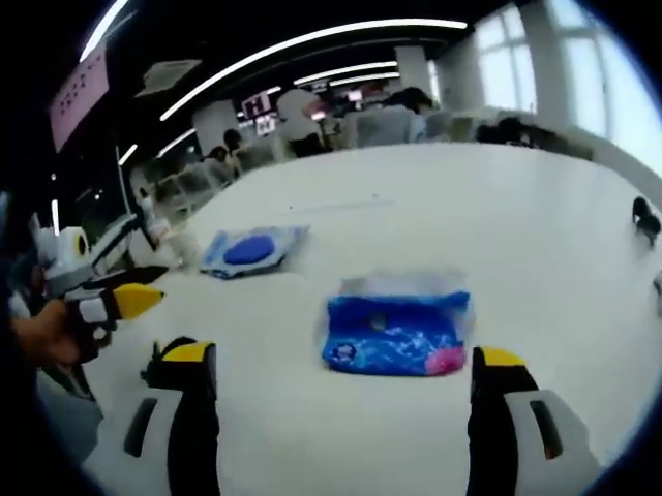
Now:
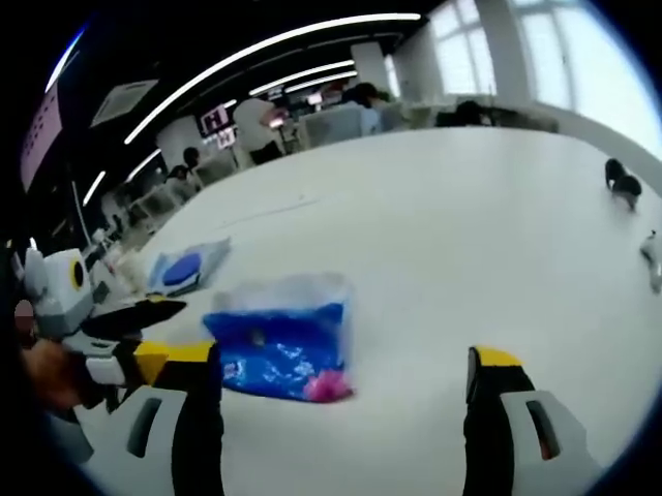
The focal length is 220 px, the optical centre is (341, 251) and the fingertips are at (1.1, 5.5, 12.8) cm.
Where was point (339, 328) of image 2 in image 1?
[458, 314]
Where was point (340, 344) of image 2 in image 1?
[457, 327]
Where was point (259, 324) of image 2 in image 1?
[386, 309]
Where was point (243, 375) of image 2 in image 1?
[361, 356]
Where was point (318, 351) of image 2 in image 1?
[437, 334]
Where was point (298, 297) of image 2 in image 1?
[424, 286]
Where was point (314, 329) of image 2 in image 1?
[435, 314]
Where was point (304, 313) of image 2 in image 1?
[433, 300]
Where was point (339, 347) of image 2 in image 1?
[456, 330]
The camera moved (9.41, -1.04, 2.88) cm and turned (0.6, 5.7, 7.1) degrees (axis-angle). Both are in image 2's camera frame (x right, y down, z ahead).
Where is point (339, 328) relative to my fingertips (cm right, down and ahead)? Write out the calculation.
Match in image 1: (458, 314)
Lens distortion: too large to triangulate
Estimated depth: about 14.8 cm
Right of the camera: about -0.2 cm
Down from the camera: about 5.4 cm
From the fingertips = (right, down, depth) - fingertips = (-0.2, 5.4, 14.8) - (1.1, 5.5, 12.8) = (-1.3, -0.1, 2.0) cm
Between the fingers? no
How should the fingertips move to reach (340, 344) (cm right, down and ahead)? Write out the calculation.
Match in image 1: (457, 327)
Lens distortion: too large to triangulate
Estimated depth: about 14.9 cm
Right of the camera: about -0.1 cm
Down from the camera: about 6.7 cm
From the fingertips = (right, down, depth) - fingertips = (-0.1, 6.7, 14.9) - (1.1, 5.5, 12.8) = (-1.2, 1.2, 2.1) cm
Between the fingers? no
